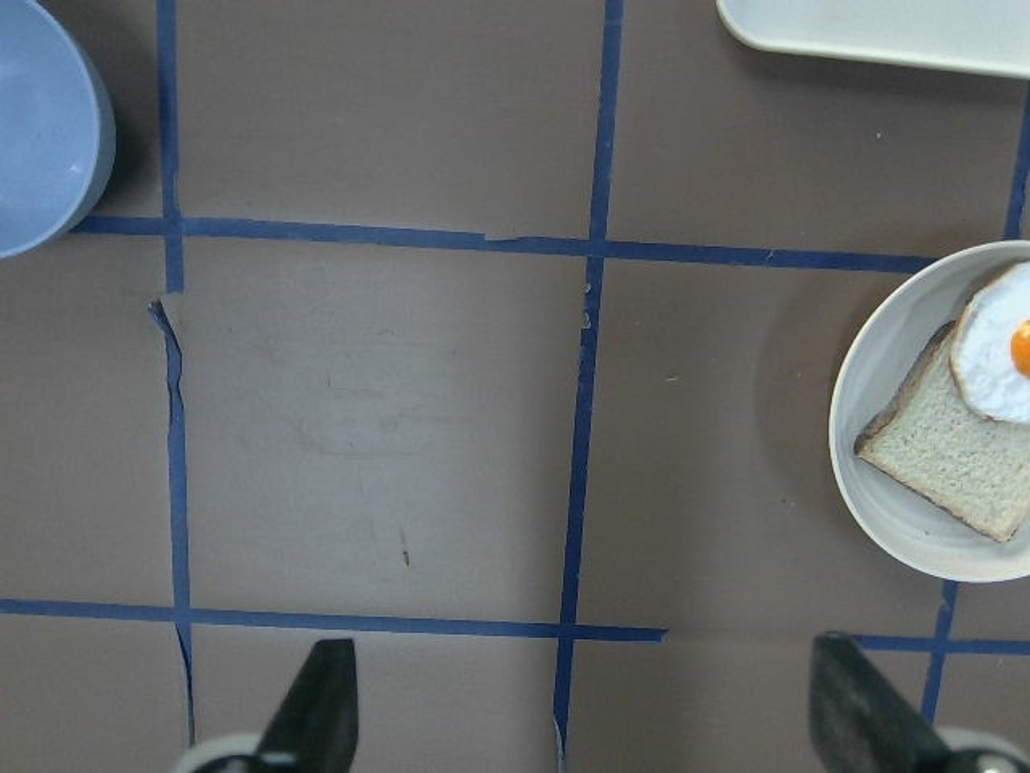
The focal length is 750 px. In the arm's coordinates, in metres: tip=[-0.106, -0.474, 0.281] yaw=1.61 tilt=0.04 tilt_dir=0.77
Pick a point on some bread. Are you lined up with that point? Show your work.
Bread: pixel (963, 459)
Going straight down, the gripper lands at: (531, 418)
Gap right in the picture ≈ 0.252 m
Gap up in the picture ≈ -0.028 m
Picture right, in the arm's axes = (cos(yaw), sin(yaw)) = (cos(1.61), sin(1.61)) = (-0.039, 0.999)
Picture up, in the arm's axes = (-sin(yaw), cos(yaw)) = (-0.999, -0.039)
Move = gap right × picture right + gap up × picture up = 0.252 × (-0.039, 0.999) + (-0.028) × (-0.999, -0.039) = (0.018, 0.253) m
New position = tip + move = (-0.106, -0.474) + (0.018, 0.253) = (-0.088, -0.221) m
Distance to move = √(0.018² + 0.253²) = 0.254 m
Lined up (within 0.02 m)? 0.254 ≥ 0.02, so no
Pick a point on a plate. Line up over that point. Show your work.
Plate: pixel (913, 530)
Going straight down, the gripper lands at: (531, 418)
Gap right in the picture ≈ 0.232 m
Gap up in the picture ≈ -0.074 m
Picture right, in the arm's axes = (cos(yaw), sin(yaw)) = (cos(1.61), sin(1.61)) = (-0.039, 0.999)
Picture up, in the arm's axes = (-sin(yaw), cos(yaw)) = (-0.999, -0.039)
Move = gap right × picture right + gap up × picture up = 0.232 × (-0.039, 0.999) + (-0.074) × (-0.999, -0.039) = (0.065, 0.235) m
New position = tip + move = (-0.106, -0.474) + (0.065, 0.235) = (-0.041, -0.239) m
Distance to move = √(0.065² + 0.235²) = 0.244 m
Lined up before moving (within 0.02 m)? 0.244 ≥ 0.02, so no
